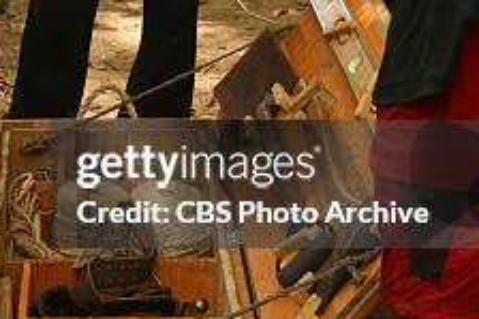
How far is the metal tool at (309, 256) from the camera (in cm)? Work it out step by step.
Opposite edges: (276, 275), (334, 239)
Real size parallel to the image plane: about 14.5 cm
Apparent size = sqrt((334 - 276)^2 + (275 - 239)^2) = 68 px
Focal length: about 1680 px
Depth = focal length * real size / apparent size = 1680 * 14.5 / 68 = 358.2 cm
